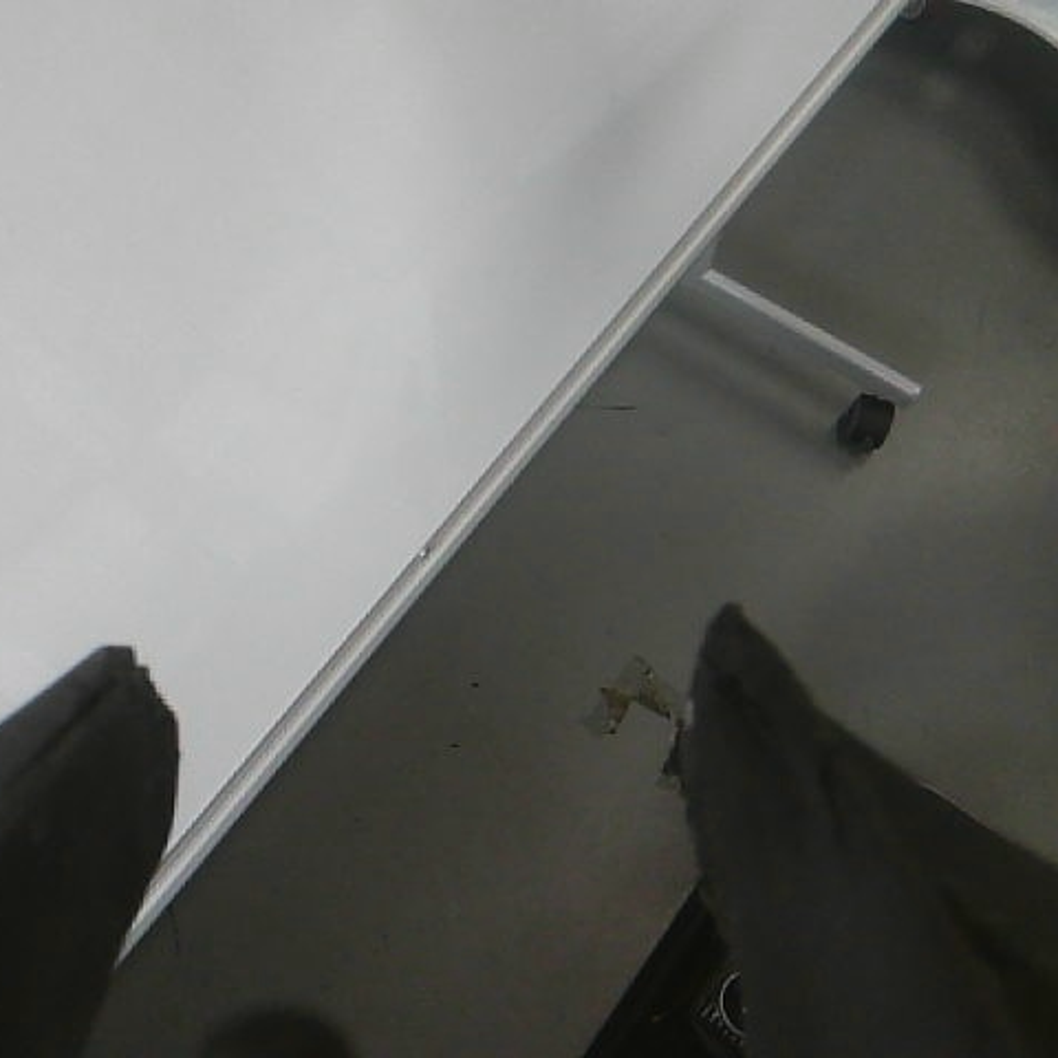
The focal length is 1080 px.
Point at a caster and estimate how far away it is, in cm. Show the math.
Position in the image: (862, 428)
Opposite edges: (851, 451), (877, 398)
Apparent span = sqrt((877 - 851)^2 + (451 - 398)^2) = 59 px
Real span ≈ 6.9 cm
Distance = focal length * real span / apparent span = 1080 * 6.9 / 59 = 126.3 cm
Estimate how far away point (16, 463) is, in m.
0.364
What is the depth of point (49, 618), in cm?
38.8
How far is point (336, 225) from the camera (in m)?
0.425
